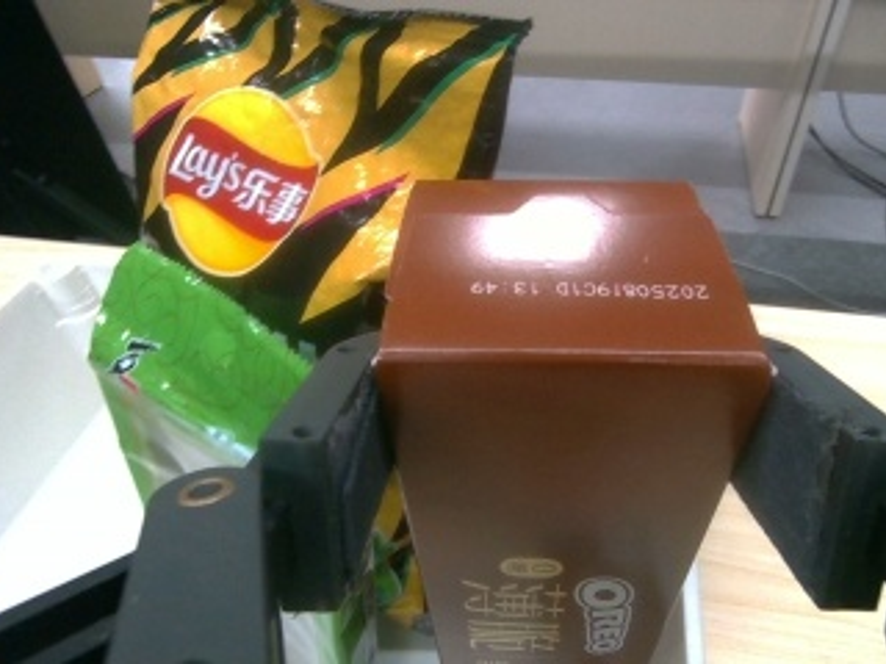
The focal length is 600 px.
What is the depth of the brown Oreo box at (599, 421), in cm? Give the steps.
Actual size ≈ 4.5 cm
Endpoints: (389, 421), (754, 421)
Size in the image = 754 − 389 = 365 px
Depth = focal length × actual size / size in the image = 600 × 4.5 / 365 = 7.4 cm
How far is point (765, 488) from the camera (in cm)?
8.0
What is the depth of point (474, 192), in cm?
9.2
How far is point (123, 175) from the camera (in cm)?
119.9
